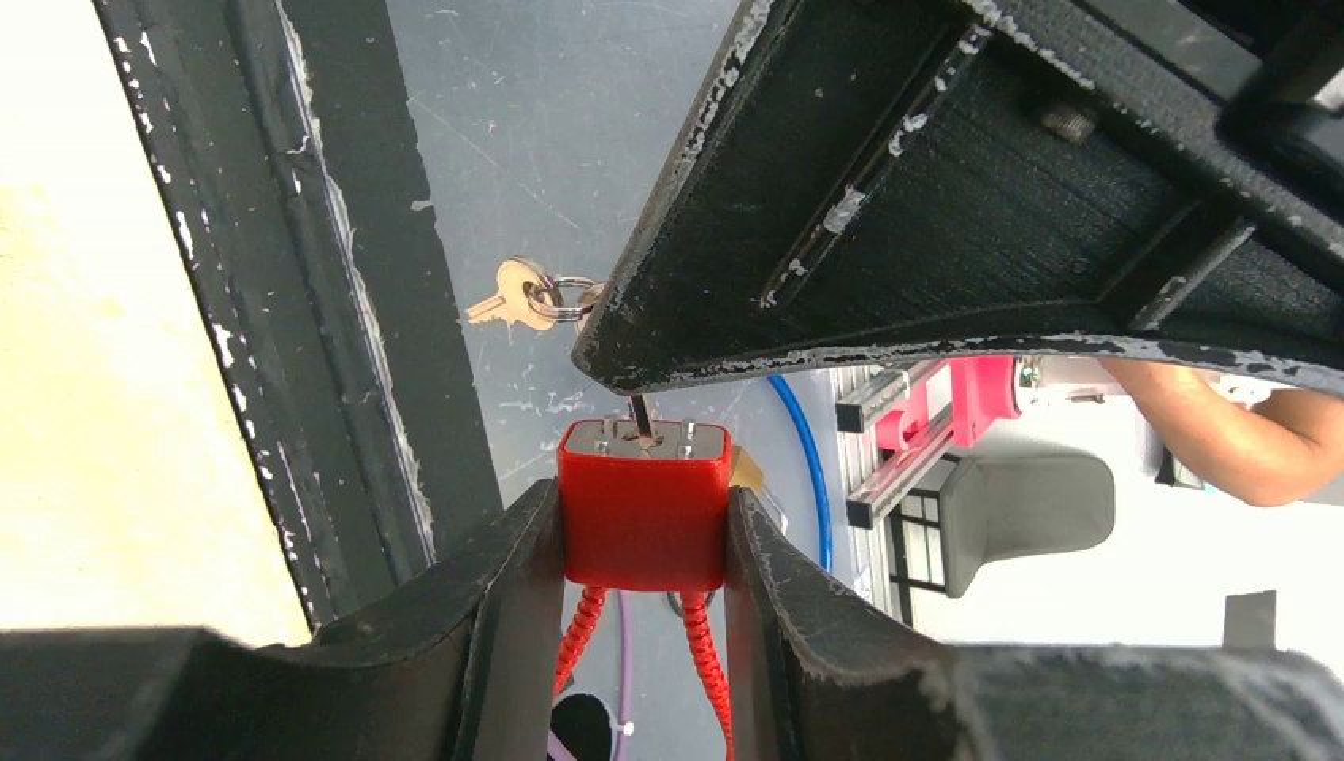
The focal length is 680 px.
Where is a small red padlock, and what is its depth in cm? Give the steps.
Position in the image: (641, 487)
Edges: (562, 503), (727, 507)
Apparent size = √((727 - 562)² + (507 - 503)²) = 165 px
Actual size ≈ 3.1 cm
Distance from the camera = focal length × actual size / apparent size = 680 × 3.1 / 165 = 12.8 cm
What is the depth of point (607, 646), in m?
0.455
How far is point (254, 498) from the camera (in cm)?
29.4
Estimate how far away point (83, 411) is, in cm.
24.9
